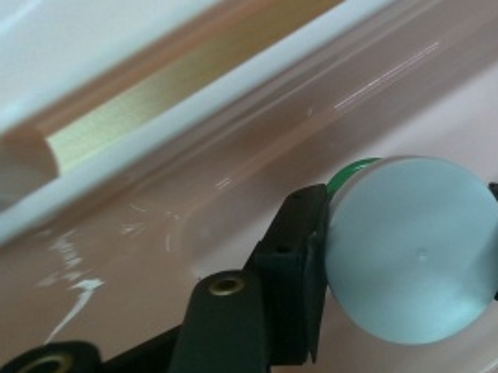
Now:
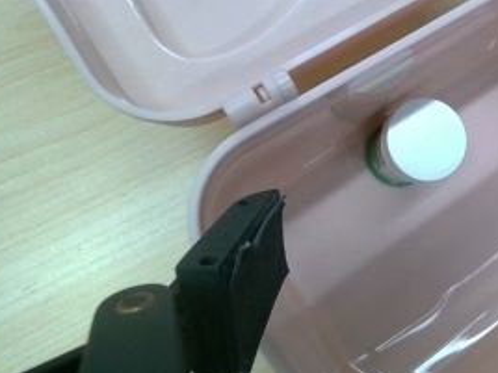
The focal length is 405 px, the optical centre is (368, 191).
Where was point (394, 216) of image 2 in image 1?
hidden
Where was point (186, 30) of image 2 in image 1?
out of view
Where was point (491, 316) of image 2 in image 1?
[489, 353]
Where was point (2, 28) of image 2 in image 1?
out of view
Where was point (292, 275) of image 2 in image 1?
hidden
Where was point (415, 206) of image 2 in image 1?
hidden
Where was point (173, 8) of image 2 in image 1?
out of view
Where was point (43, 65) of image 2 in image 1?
out of view
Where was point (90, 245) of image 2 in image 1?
out of view
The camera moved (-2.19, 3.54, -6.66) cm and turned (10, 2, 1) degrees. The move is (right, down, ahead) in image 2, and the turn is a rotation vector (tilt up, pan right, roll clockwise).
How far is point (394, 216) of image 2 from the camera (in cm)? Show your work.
Same point in image 1: hidden, so can't triangulate
Depth ≈ 24.1 cm
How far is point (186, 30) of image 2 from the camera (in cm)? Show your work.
Same point in image 1: out of view, so can't triangulate
Depth ≈ 13.7 cm
